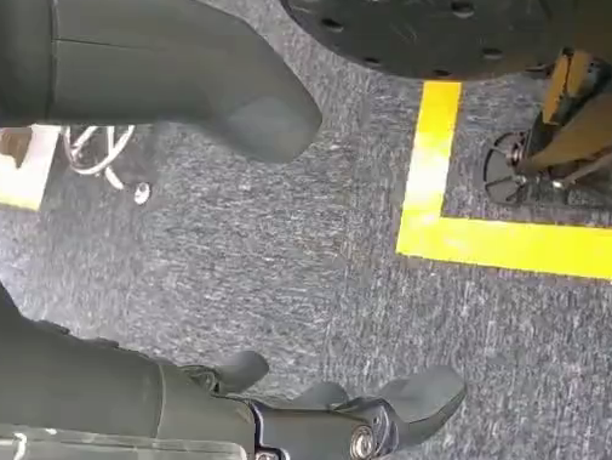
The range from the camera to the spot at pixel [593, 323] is sixty centimetres.
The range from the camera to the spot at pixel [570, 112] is forty-one centimetres.
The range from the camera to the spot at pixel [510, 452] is sixty-three centimetres.
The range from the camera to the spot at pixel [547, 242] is sixty-six centimetres.
